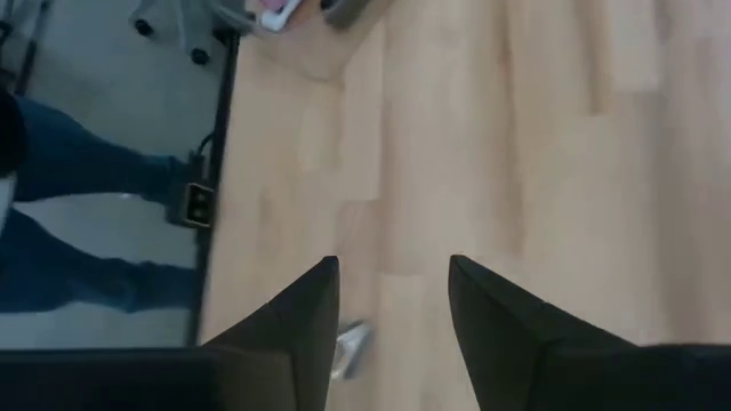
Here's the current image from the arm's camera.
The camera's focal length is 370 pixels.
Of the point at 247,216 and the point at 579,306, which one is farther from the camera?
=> The point at 247,216.
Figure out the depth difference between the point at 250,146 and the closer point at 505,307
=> 37.4 cm.
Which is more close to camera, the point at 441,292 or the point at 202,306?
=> The point at 441,292.
